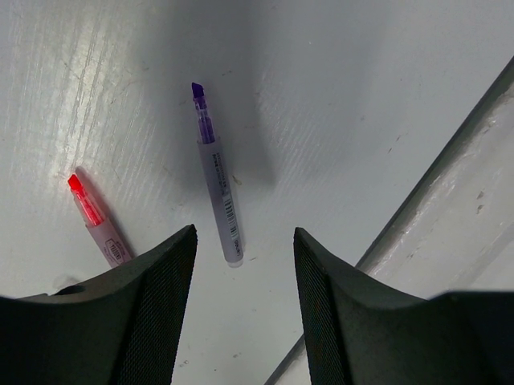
**In the camera view, does sliding the red-tipped pink pen at (99, 224) away from the purple-tipped pen at (207, 136) mean moving it left or right?
1. left
2. right**
1.

**Which way do you tap the red-tipped pink pen at (99, 224), left or right in this view, to close the gap between it and the purple-tipped pen at (207, 136)?
1. right
2. left**
1.

